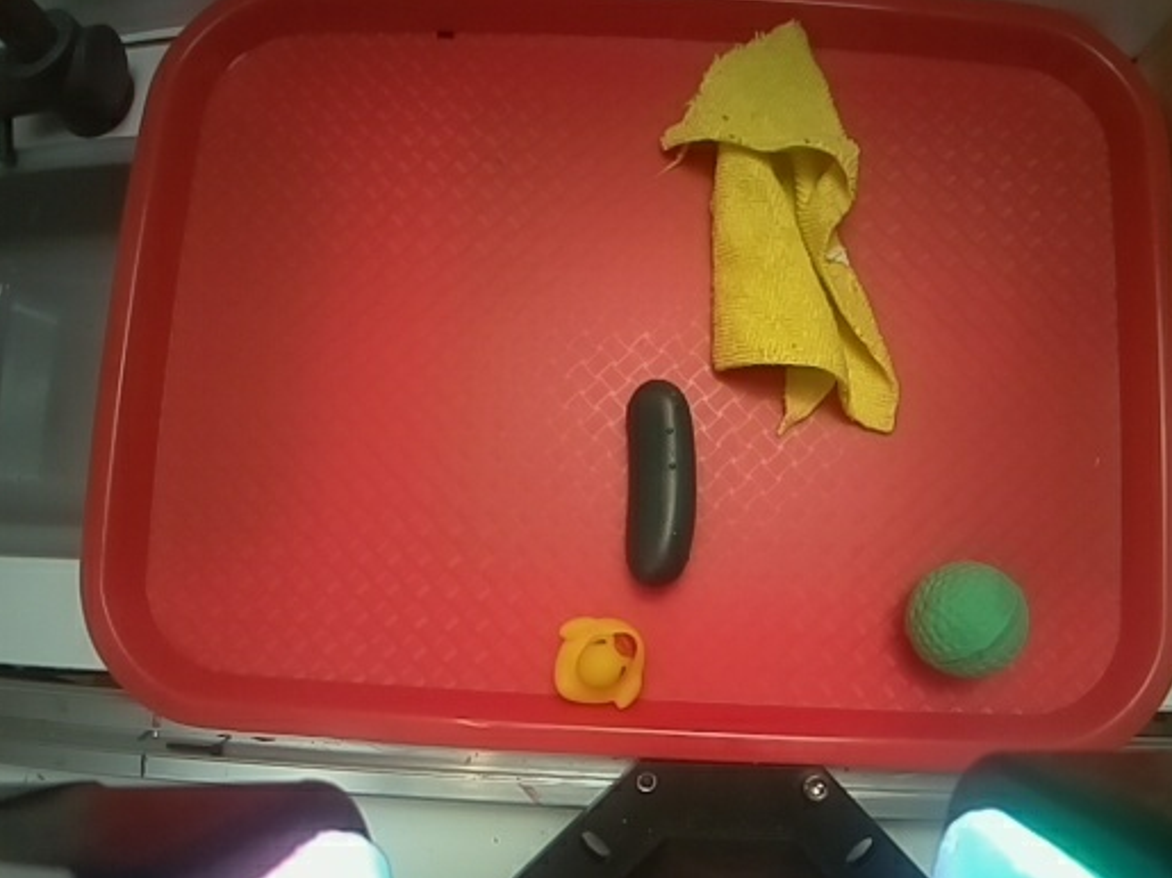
In camera directions, the red tray at (360, 333) must be moved to the yellow rubber duck at (599, 660) by 0.095 m right, 0.124 m down and 0.027 m back.
The photo shows the red tray at (360, 333), relative to the plastic pickle, on the left.
The green knitted ball sits, compared with the yellow rubber duck, to the right in the photo.
With respect to the red tray at (360, 333), the crumpled yellow cloth at (793, 242) is positioned to the right in the frame.
In image terms, the vertical direction the plastic pickle must move to reach the crumpled yellow cloth at (793, 242) is up.
